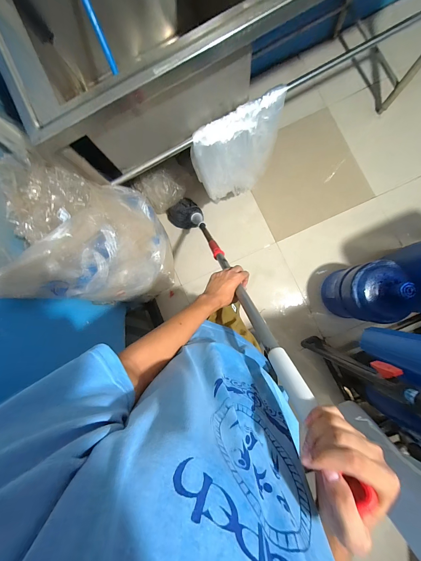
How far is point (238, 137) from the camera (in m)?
0.901
